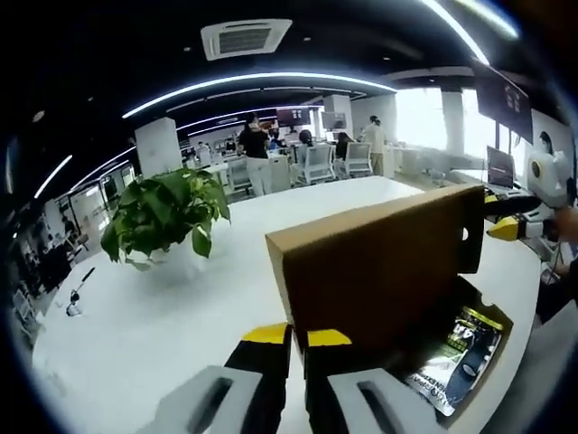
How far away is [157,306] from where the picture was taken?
36.0 cm

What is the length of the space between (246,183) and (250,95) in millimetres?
3377

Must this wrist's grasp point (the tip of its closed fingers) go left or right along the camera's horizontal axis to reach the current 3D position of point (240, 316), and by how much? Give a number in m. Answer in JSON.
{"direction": "left", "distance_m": 0.112}

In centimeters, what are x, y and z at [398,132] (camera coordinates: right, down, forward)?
(266.1, -273.6, 398.2)

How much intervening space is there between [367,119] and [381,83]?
148.2 cm

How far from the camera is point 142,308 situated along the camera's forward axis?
0.350m

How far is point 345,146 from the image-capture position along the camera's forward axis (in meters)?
2.806

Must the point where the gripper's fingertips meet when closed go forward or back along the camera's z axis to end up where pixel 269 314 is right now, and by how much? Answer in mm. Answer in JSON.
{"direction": "forward", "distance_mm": 221}

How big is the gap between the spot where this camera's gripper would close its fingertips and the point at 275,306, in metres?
0.257

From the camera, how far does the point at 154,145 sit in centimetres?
364.6

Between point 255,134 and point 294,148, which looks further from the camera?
point 294,148

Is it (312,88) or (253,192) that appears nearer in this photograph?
(253,192)

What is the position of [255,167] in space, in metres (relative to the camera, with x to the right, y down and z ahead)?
(-0.629, -0.996, 2.611)

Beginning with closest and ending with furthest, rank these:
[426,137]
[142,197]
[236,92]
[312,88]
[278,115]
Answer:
[142,197], [278,115], [426,137], [236,92], [312,88]

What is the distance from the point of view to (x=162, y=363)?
22.9 centimetres

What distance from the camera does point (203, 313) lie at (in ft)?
1.153

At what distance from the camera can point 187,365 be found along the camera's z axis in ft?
0.780

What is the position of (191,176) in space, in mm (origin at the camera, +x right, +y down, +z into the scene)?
(-273, -152, 417)

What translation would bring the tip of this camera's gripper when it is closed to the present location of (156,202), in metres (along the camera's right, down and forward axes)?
(-0.270, -0.116, 0.164)

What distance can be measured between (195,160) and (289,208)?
5.157m

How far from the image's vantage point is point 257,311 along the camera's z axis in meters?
0.353

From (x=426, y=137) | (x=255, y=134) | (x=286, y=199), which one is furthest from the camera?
(x=426, y=137)

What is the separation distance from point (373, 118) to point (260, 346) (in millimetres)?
3854

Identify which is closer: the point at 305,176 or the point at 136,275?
the point at 136,275

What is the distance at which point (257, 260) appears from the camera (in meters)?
0.504

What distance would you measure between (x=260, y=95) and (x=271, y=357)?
600.0cm

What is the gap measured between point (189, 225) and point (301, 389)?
0.389 meters
